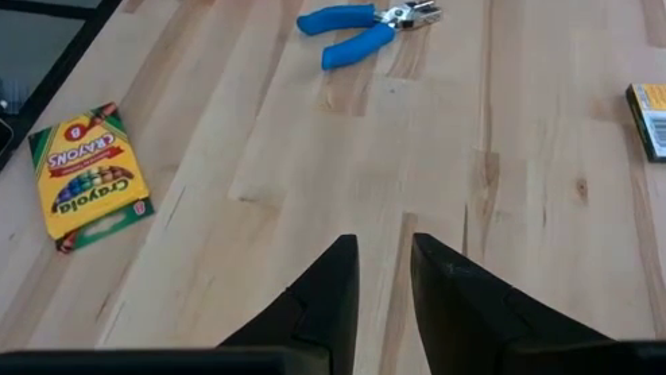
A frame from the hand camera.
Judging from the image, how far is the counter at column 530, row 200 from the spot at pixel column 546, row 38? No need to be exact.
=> About 18 centimeters
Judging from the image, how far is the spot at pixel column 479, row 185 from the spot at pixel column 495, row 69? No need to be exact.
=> About 12 centimeters
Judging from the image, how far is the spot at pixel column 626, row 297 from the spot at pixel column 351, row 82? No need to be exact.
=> About 26 centimeters
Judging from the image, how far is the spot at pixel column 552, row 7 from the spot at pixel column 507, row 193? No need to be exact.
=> About 23 centimeters
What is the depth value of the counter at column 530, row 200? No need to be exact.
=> About 32 centimeters
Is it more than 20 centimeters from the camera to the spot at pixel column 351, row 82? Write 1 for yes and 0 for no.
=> 1
